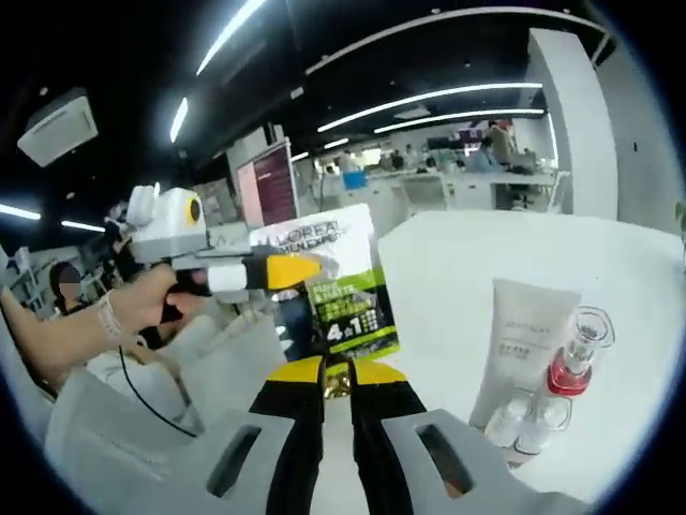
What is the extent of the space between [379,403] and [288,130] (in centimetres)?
571.2

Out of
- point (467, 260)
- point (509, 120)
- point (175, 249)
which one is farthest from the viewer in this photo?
point (509, 120)

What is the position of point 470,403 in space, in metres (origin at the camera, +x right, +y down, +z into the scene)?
(0.155, 0.171, 0.195)

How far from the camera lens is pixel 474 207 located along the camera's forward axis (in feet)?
6.440

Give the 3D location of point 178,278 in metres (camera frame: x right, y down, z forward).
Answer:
(-0.137, 0.016, 0.160)

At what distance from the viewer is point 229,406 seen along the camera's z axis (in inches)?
10.41

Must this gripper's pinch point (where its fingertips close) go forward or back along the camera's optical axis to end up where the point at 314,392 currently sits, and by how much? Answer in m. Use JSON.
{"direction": "back", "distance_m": 0.052}

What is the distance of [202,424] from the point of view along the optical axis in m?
0.228

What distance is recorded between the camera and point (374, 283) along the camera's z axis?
7.91 inches

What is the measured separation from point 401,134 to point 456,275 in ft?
18.089

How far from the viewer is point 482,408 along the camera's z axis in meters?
0.131

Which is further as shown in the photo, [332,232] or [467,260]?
[467,260]

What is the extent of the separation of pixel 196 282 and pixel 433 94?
515.0cm

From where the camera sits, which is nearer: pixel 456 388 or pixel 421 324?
pixel 456 388

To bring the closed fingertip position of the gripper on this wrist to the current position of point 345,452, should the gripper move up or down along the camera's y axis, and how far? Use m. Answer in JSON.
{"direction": "down", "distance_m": 0.156}

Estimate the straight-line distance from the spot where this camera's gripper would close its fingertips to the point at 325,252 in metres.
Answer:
0.097

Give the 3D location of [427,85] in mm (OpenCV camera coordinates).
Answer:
(1669, -3290, 3126)

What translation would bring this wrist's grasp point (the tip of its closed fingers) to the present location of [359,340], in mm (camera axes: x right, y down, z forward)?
(8, 19, 69)

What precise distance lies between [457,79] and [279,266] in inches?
187.41

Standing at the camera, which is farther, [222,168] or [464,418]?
[222,168]

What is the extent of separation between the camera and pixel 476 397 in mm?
199

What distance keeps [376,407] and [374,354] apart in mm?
140

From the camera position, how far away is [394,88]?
3.344m

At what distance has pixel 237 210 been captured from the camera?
469.8 cm

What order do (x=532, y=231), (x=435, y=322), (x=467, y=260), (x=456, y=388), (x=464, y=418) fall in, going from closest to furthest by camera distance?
(x=464, y=418)
(x=456, y=388)
(x=435, y=322)
(x=467, y=260)
(x=532, y=231)

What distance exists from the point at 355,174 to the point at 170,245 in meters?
3.000

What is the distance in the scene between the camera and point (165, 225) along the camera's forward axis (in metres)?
0.152
